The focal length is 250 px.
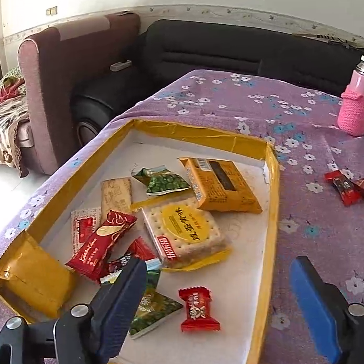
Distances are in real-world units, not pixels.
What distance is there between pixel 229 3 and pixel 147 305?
1844 millimetres

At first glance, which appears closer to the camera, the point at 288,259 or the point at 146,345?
the point at 146,345

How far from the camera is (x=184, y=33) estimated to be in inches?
56.69

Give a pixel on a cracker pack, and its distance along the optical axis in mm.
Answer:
(183, 234), 240 mm

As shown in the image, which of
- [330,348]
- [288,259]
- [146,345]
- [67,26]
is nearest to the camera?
[330,348]

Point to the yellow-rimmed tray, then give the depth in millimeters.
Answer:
[273, 213], 244 millimeters

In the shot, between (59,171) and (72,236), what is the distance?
13.8 cm

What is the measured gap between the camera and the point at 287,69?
1.308 meters

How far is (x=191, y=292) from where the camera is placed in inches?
7.88

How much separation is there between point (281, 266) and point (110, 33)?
1.651m

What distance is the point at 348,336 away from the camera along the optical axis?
55 millimetres

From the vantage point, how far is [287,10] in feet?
4.217

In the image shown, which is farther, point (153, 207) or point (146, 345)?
point (153, 207)

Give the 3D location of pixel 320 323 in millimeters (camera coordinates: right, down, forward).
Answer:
(47, 50, 67)

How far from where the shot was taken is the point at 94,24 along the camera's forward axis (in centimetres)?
122.9

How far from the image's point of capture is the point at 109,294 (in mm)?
87

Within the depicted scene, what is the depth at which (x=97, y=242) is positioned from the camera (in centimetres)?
22.4

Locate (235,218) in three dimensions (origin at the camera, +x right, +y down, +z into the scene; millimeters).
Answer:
(61, 42, 283)

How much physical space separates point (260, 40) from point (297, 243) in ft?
4.845
